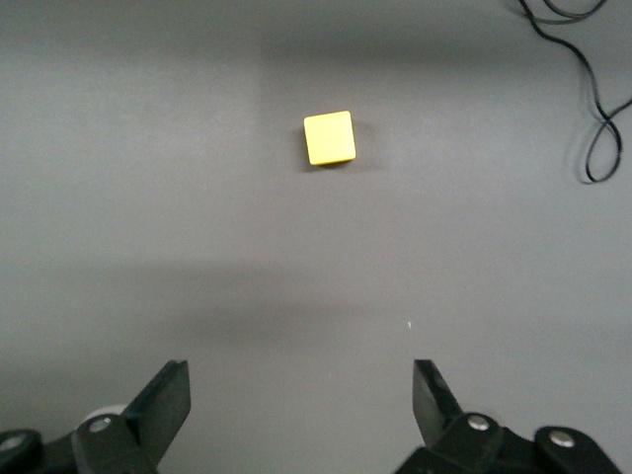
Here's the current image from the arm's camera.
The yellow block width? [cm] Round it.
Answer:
5 cm.
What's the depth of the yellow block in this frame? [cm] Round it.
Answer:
41 cm.
